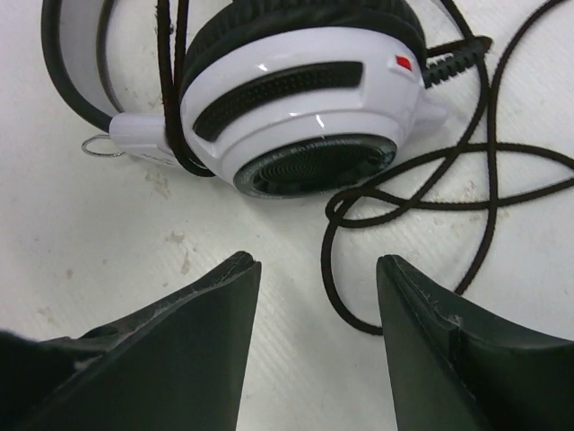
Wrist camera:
1. how far left or right do the fingers have to go to be in line with the black ear cup located at (251, 20)
In cm, please. Roughly is fine.
2 cm left
2. Tell me if the tool tip is pointed at the headset located at (306, 101) with no more than 2 cm of miss. Answer yes or no.
No
3. The black ear cup located at (251, 20): how far in front of the fingers, along the direction the hand points, in cm? Roughly is fine.
4 cm
